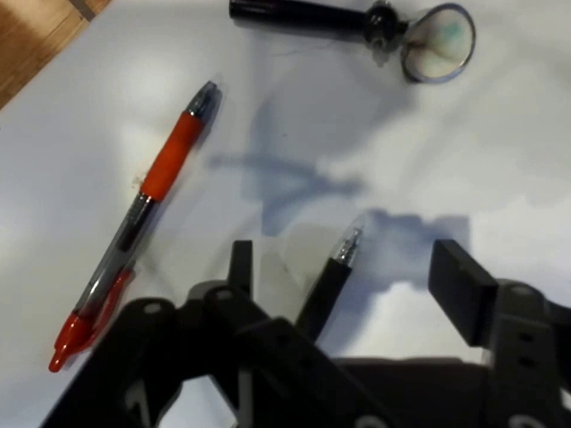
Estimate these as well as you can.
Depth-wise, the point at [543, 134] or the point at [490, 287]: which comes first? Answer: the point at [490, 287]
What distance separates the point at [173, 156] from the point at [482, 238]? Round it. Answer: 6 inches
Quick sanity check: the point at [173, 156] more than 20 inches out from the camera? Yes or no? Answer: no
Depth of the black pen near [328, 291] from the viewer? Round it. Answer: 7 inches
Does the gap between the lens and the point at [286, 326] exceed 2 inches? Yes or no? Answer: yes
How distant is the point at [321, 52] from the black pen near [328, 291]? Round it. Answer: 4 inches
